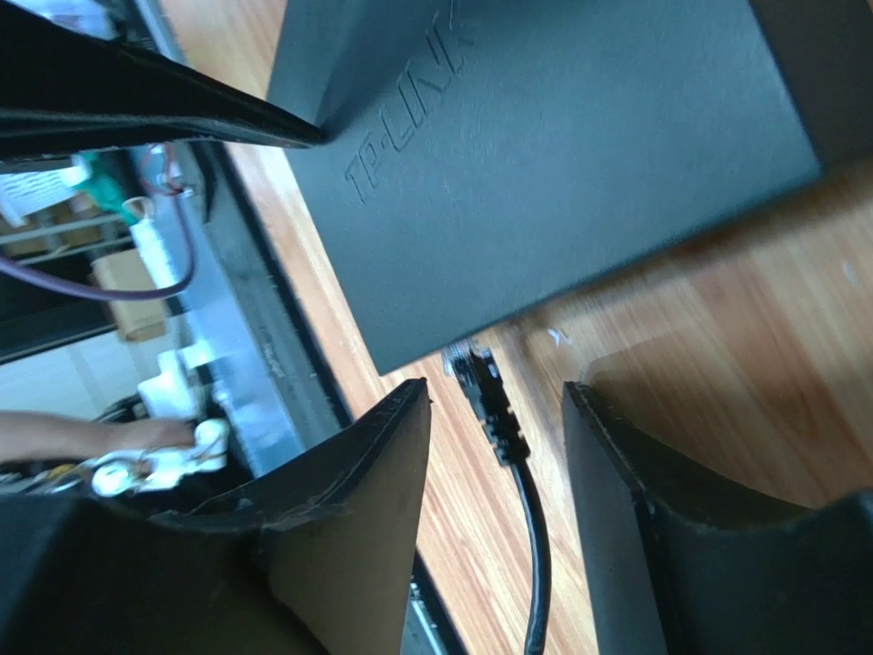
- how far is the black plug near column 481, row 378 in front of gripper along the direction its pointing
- ~0.7 centimeters
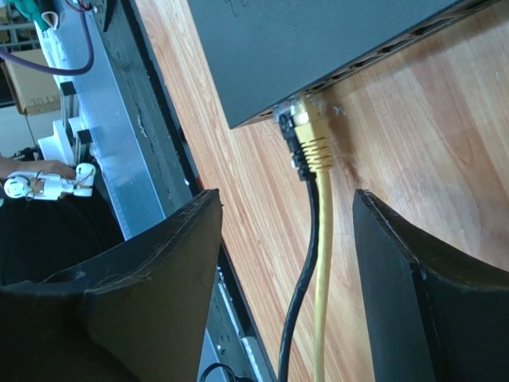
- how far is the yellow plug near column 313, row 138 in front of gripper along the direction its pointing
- ~3.3 centimeters
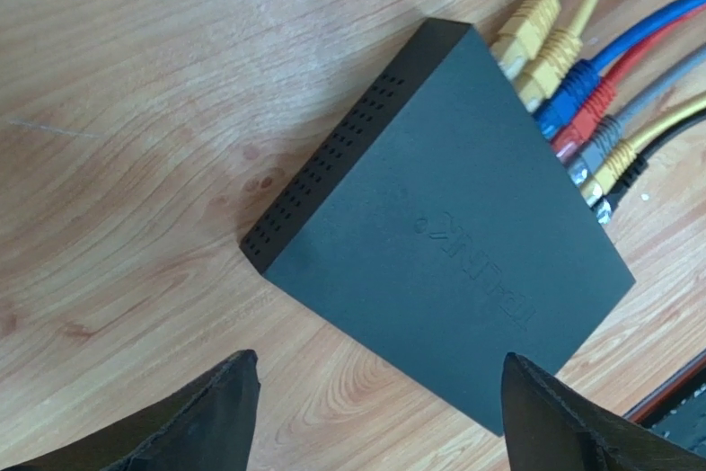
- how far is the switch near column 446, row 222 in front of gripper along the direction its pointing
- ~6.9 centimeters
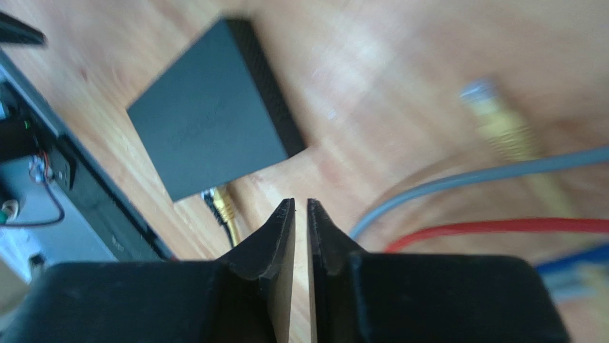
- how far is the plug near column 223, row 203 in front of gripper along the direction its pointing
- ~7.8 centimeters
